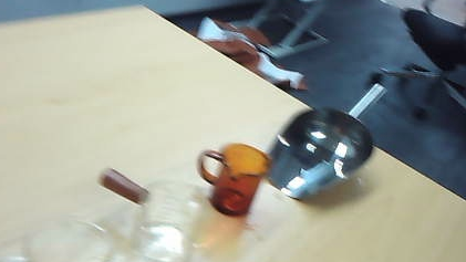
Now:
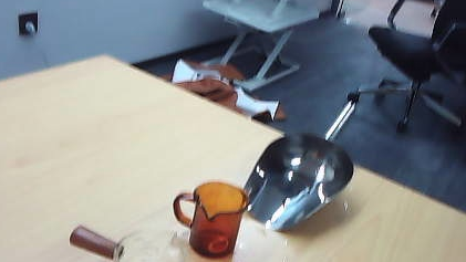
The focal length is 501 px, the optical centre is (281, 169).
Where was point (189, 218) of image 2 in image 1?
[212, 174]
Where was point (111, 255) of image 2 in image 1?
[136, 200]
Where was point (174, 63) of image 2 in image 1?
[200, 20]
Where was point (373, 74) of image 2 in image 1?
[400, 56]
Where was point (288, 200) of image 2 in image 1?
[304, 170]
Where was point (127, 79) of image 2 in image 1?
[162, 32]
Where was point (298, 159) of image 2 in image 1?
[320, 133]
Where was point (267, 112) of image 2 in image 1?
[288, 81]
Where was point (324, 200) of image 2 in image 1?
[340, 175]
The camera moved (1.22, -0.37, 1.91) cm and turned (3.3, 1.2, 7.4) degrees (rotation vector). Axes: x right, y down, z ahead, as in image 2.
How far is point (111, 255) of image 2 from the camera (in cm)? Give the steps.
Same point in image 1: (136, 200)
Lens distortion: small
Without the rotation = (136, 200) rotated by (-3.3, -1.2, -7.4) degrees = (131, 249)
Parallax in x = 131 − 111 = 20 px
Pixels from centre = 131 − 281 = -150 px
Depth = (focal length × move right − pixels from centre × move ahead) / parallax = (501 × 1.22 − (-150) × 1.91) / 20 = (611.22 − (-286.5)) / 20 = 897.72 / 20 = 44.9 cm
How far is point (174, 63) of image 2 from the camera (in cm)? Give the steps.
Same point in image 1: (200, 20)
Lens distortion: small
Without the rotation = (200, 20) rotated by (-3.3, -1.2, -7.4) degrees = (174, 62)
Parallax in y = 62 − 63 = -1 px, too small to triangulate
Depth ≈ 297.1 cm
